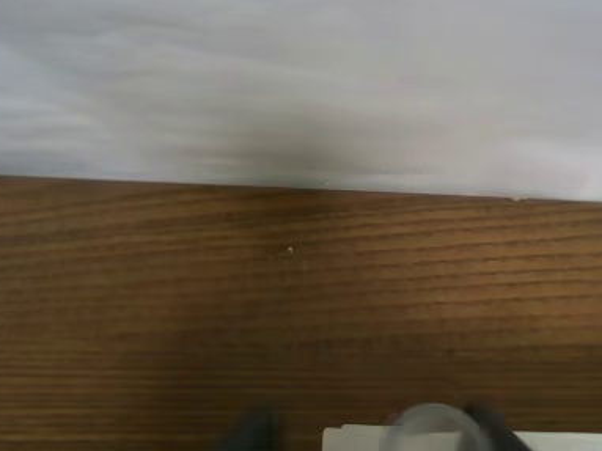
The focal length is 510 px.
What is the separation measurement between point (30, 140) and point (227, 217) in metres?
0.101

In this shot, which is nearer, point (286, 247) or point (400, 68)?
point (400, 68)

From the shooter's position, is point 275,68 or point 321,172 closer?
point 275,68

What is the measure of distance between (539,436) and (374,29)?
0.168 m

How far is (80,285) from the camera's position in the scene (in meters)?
0.243

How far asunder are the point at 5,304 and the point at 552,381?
0.786ft

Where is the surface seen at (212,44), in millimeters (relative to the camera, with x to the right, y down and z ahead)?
(-33, -70, 207)

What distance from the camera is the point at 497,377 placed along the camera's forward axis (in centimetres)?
20.3

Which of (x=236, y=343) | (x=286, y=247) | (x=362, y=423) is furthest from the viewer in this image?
(x=286, y=247)

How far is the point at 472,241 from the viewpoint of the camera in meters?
0.243

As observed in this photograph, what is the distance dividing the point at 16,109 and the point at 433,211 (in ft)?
0.658

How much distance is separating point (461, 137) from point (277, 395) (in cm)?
13.8

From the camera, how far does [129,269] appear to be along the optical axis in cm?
24.7

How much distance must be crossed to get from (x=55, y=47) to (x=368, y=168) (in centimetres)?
14.1

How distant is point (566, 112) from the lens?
205mm

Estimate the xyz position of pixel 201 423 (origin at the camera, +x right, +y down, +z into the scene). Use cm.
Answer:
(-3.8, 7.8, 20.4)

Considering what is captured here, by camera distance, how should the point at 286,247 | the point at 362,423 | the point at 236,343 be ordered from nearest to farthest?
the point at 362,423 → the point at 236,343 → the point at 286,247

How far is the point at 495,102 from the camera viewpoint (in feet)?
0.680

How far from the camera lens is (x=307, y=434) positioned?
19.8 cm

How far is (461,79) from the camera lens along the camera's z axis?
7.94 inches

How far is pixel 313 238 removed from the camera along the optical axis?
0.821 ft

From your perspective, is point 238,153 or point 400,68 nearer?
point 400,68

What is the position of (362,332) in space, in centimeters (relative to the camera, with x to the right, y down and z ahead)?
(2.7, 4.7, 22.0)
